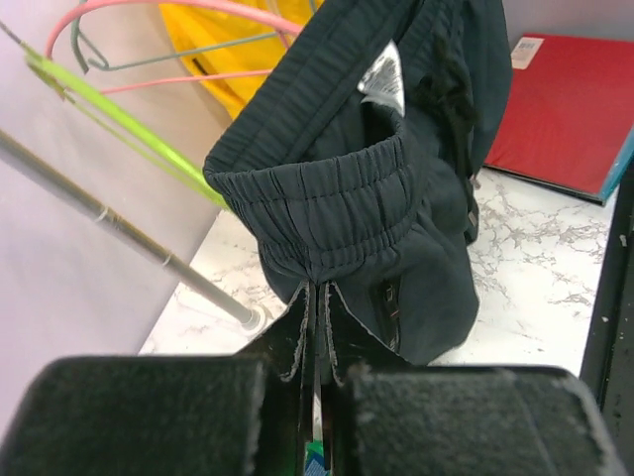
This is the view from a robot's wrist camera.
Question: Say the depth of the point at (578, 43). (Unit: cm) Leave out the unit.
Answer: 69.0

Question: which is deeper the point at (112, 282) or the point at (543, 207)
Answer: point at (112, 282)

Question: I want to know how far the point at (523, 264) is from the camera. (Unit: cm) Leave out the unit.
Answer: 57.5

Question: Estimate the distance that separates the point at (543, 207) and the point at (578, 43). (Unit: cm) Leave out the unit.
Answer: 33.6

